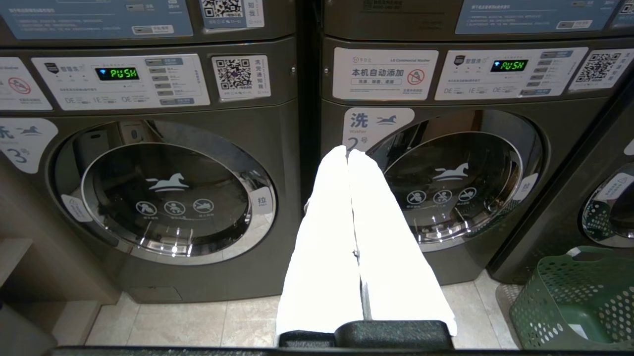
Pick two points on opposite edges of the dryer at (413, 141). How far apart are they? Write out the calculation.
True size: about 64.3 cm
Edge pixels: (321, 140), (575, 143)
Apparent size = sqrt((575 - 321)^2 + (143 - 140)^2) = 254 px
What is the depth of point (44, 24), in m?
0.508
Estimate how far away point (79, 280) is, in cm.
110.1
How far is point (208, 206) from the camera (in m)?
0.879
